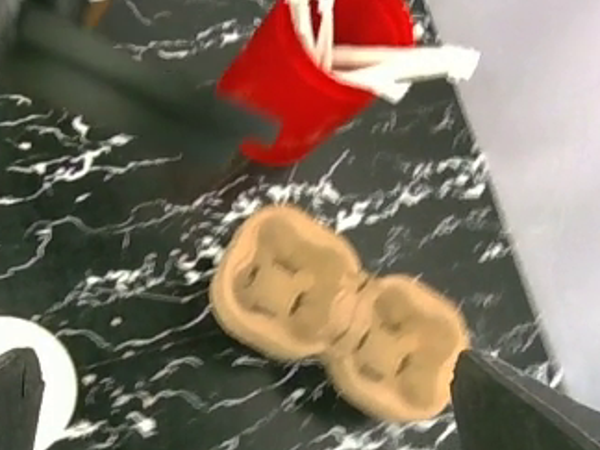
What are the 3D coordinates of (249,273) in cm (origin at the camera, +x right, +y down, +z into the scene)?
(-4.1, 3.8, 56.9)

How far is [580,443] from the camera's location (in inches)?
3.71

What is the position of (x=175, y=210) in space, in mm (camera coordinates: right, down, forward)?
(-104, -12, 600)

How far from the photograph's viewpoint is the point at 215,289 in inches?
21.27

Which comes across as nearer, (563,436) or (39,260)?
(563,436)

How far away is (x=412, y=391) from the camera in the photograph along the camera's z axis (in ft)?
1.944

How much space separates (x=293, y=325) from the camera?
0.580 metres

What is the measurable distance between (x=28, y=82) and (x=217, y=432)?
440 mm

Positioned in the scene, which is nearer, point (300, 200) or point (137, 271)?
point (137, 271)

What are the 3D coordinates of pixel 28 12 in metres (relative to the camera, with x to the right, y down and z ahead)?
(-0.062, -0.048, 0.164)

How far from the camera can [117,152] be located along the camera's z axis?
593mm

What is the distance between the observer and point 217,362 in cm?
57.9

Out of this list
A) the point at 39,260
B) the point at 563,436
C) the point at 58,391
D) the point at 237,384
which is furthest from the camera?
the point at 237,384

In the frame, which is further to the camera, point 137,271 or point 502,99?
point 502,99

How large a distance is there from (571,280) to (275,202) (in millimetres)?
293

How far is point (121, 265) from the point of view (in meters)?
0.568

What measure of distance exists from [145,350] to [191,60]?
26.2 cm

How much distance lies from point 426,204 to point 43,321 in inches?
14.89

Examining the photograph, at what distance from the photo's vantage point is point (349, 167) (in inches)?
27.20

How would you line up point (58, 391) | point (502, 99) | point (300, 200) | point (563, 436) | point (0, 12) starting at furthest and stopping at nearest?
1. point (502, 99)
2. point (300, 200)
3. point (58, 391)
4. point (0, 12)
5. point (563, 436)

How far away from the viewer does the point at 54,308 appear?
535 mm

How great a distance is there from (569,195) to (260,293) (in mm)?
308

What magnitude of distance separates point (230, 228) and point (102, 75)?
454mm
